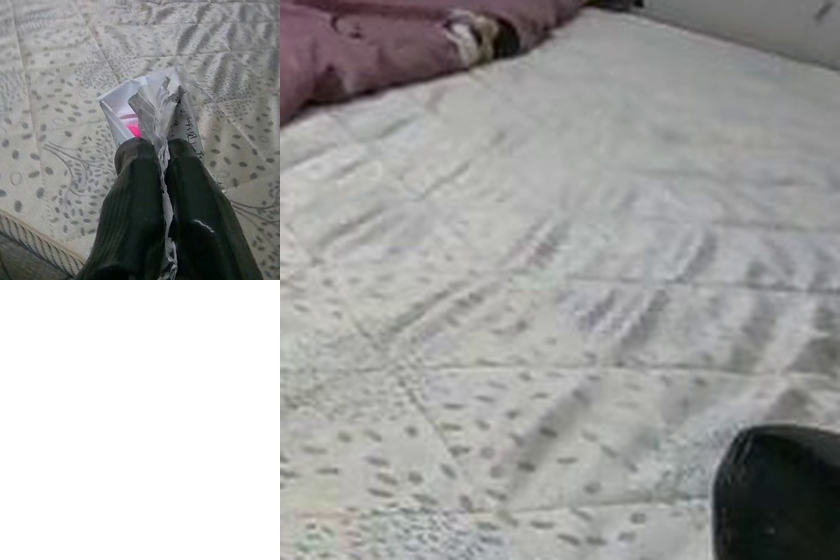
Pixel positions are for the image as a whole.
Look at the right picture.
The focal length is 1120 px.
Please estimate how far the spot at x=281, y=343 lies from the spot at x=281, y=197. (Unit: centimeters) 16.8
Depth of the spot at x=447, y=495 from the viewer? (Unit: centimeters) 37.9
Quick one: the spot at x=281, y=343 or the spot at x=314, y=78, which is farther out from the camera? spot at x=314, y=78
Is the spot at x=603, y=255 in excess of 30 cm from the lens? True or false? True
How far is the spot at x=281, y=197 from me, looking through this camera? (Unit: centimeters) 59.6
